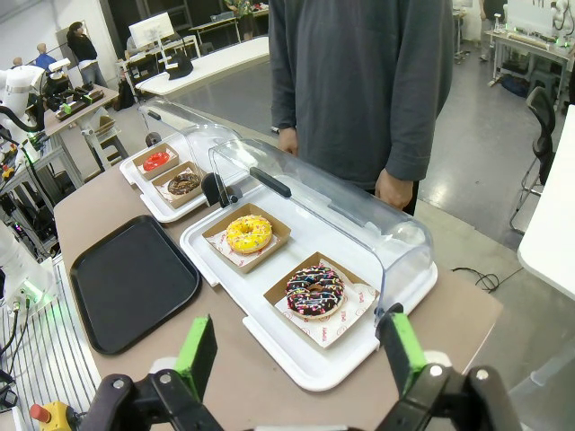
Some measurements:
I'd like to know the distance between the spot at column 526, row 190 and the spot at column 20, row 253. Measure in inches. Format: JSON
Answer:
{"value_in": 103.6}
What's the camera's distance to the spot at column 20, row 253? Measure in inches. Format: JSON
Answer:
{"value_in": 27.7}
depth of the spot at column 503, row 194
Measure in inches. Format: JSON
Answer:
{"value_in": 72.8}
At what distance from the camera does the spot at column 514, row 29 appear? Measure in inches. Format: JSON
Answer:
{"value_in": 98.1}
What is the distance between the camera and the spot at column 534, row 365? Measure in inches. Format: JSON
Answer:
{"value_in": 40.4}
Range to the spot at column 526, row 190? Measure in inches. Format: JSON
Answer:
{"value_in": 69.5}
